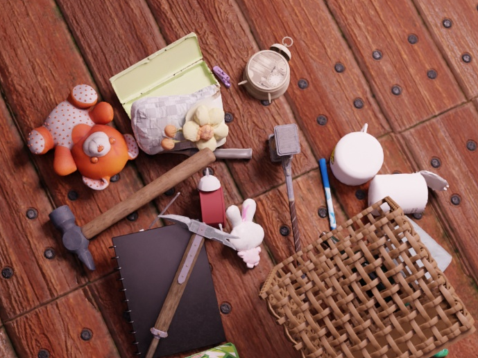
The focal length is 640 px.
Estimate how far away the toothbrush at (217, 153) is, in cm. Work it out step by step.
Edge pixels: (164, 152), (252, 152)
Actual span parallel to the image plane ~ 16.9 cm
Span in the image = 252 - 164 = 88 px
Depth = focal length * actual span / span in the image = 640 * 16.9 / 88 = 122.9 cm
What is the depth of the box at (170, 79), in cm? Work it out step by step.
Edge pixels: (117, 96), (203, 56)
Actual span parallel to the image plane ~ 18.2 cm
Span in the image = sqrt((203 - 117)**2 + (96 - 56)**2) = 95 px
Depth = focal length * actual span / span in the image = 640 * 18.2 / 95 = 122.6 cm
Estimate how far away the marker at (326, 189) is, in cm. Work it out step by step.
Edge pixels: (322, 158), (334, 229)
Actual span parallel to the image plane ~ 13.9 cm
Span in the image = sqrt((334 - 322)**2 + (229 - 158)**2) = 72 px
Depth = focal length * actual span / span in the image = 640 * 13.9 / 72 = 123.6 cm
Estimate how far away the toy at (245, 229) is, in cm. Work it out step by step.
Edge pixels: (235, 205), (252, 267)
Actual span parallel to the image plane ~ 12.2 cm
Span in the image = sqrt((252 - 235)**2 + (267 - 205)**2) = 64 px
Depth = focal length * actual span / span in the image = 640 * 12.2 / 64 = 122.0 cm
